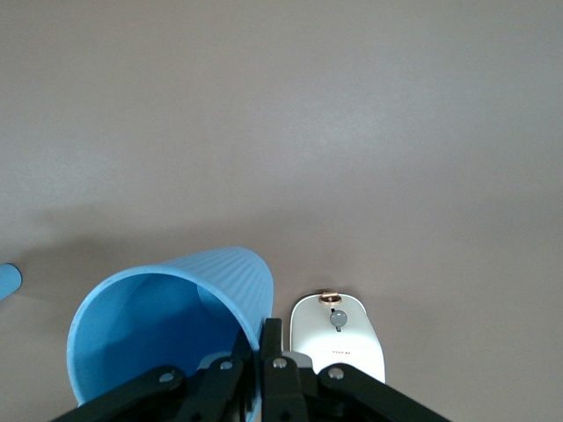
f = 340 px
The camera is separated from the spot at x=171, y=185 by 60.5 centimetres.
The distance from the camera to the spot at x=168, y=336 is 20.5 centimetres.
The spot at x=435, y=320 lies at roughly 62.3 centimetres from the camera.
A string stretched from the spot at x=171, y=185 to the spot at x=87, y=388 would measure 48.7 centimetres.
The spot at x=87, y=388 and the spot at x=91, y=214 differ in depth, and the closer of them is the spot at x=87, y=388.
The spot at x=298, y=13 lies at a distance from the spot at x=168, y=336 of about 54.1 centimetres.
